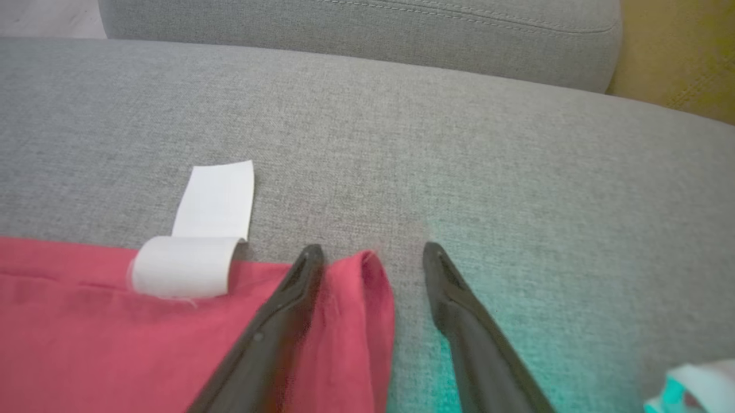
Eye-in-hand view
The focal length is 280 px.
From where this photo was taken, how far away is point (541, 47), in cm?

24.8

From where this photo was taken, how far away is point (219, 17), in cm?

25.2

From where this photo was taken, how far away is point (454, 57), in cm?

25.6

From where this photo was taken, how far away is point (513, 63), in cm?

25.7

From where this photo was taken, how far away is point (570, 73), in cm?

26.3

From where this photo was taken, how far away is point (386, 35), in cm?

25.0

